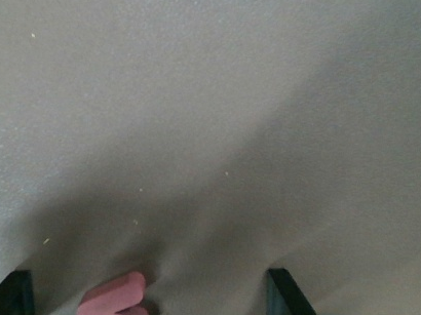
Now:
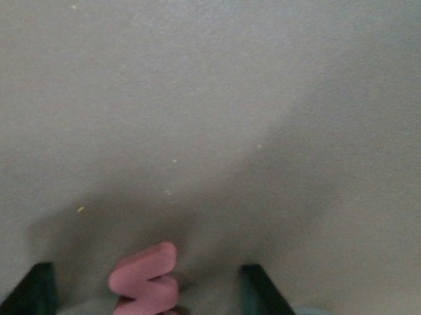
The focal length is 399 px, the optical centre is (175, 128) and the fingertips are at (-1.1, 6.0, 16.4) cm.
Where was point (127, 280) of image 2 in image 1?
[95, 313]
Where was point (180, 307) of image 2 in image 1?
out of view
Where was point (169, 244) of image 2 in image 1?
[138, 275]
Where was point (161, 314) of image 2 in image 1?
out of view
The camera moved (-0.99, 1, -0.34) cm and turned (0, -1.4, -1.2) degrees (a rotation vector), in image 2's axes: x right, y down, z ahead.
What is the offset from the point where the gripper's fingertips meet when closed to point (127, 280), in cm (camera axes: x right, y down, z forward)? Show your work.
In image 1: (95, 313)
Lens distortion: small
Corrected for the turn = (95, 313) rotated by (0, 1.4, 1.2) degrees = (101, 311)
Parallax in y = 311 - 280 = 31 px
Pixels from centre = 311 - 128 = 183 px
Depth = (focal length * move down - pixels from centre * move ahead) / parallax = (399 * 1 - 183 * (-0.34)) / 31 = (399 - (-62.22)) / 31 = 461.22 / 31 = 14.9 cm
Right of the camera = (x - centre x) * depth / focal length = (127 - 175) * 14.9 / 399 = -1.8 cm
Down from the camera = (y - centre y) * depth / focal length = (280 - 128) * 14.9 / 399 = 5.7 cm
From the fingertips = (right, down, depth) - fingertips = (-1.8, 5.7, 14.9) - (-1.1, 6.0, 16.4) = (-0.7, -0.3, -1.5) cm
Is that point where the fingertips would close? yes
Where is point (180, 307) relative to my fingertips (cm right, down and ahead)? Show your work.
In image 1: out of view, so can't triangulate
Depth ~ 14.9 cm
Right of the camera = (x - centre x) * depth / focal length = (180 - 175) * 14.9 / 399 = 0.2 cm
Down from the camera = (y - centre y) * depth / focal length = (307 - 128) * 14.9 / 399 = 6.7 cm
From the fingertips = (right, down, depth) - fingertips = (0.2, 6.7, 14.9) - (-1.1, 6.0, 16.4) = (1.3, 0.7, -1.5) cm
Is that point where the fingertips would close? yes
